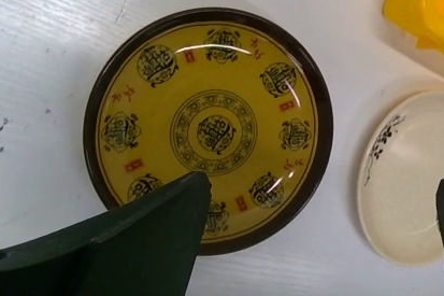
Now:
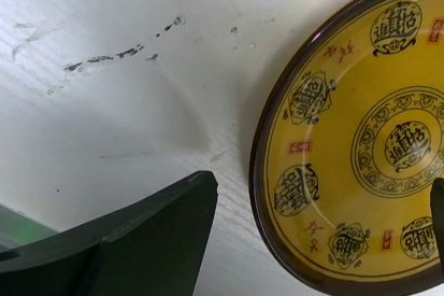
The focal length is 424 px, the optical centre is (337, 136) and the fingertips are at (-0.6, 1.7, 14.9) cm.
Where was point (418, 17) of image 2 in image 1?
[169, 52]
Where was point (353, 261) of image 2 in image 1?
[220, 227]
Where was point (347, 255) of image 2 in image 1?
[214, 225]
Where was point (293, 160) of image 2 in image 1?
[133, 175]
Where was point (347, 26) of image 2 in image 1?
[116, 78]
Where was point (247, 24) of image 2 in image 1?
[55, 104]
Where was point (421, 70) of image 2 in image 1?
[195, 82]
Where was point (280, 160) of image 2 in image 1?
[122, 179]
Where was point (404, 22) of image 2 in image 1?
[161, 58]
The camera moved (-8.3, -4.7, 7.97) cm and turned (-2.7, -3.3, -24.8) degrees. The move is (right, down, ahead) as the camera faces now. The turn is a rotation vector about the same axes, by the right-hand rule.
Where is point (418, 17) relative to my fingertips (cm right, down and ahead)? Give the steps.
Same point in image 1: (169, 52)
Lens distortion: small
Corrected for the turn = (169, 52) rotated by (2.7, 3.3, 24.8) degrees = (248, -24)
Disparity in x = 248 - 418 = -170 px
Pixels from centre = 248 - 337 = -89 px
Depth = (focal length * move right - pixels from centre * move ahead) / disparity = (424 * (-8.3) - (-89) * 7.97) / (-170) = (-3519.2 - (-709.33)) / (-170) = -2809.87 / (-170) = 16.5 cm
Right of the camera = (x - centre x) * depth / focal length = (418 - 337) * 16.5 / 424 = 3.2 cm
Down from the camera = (y - centre y) * depth / focal length = (17 - 136) * 16.5 / 424 = -4.6 cm
Offset = (right, down, depth) - fingertips = (3.2, -4.6, 16.5) - (-0.6, 1.7, 14.9) = (3.8, -6.3, 1.6) cm
Is that point where the fingertips would close? no
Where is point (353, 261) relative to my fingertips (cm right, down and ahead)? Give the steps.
Same point in image 1: (220, 227)
Lens distortion: small
Corrected for the turn = (220, 227) rotated by (2.7, 3.3, 24.8) degrees = (223, 155)
Disparity in x = 223 - 353 = -130 px
Pixels from centre = 223 - 337 = -114 px
Depth = (focal length * move right - pixels from centre * move ahead) / disparity = (424 * (-8.3) - (-114) * 7.97) / (-130) = (-3519.2 - (-908.58)) / (-130) = -2610.62 / (-130) = 20.1 cm
Right of the camera = (x - centre x) * depth / focal length = (353 - 337) * 20.1 / 424 = 0.8 cm
Down from the camera = (y - centre y) * depth / focal length = (261 - 136) * 20.1 / 424 = 5.9 cm
Offset = (right, down, depth) - fingertips = (0.8, 5.9, 20.1) - (-0.6, 1.7, 14.9) = (1.4, 4.2, 5.2) cm
Is that point where the fingertips would close? no
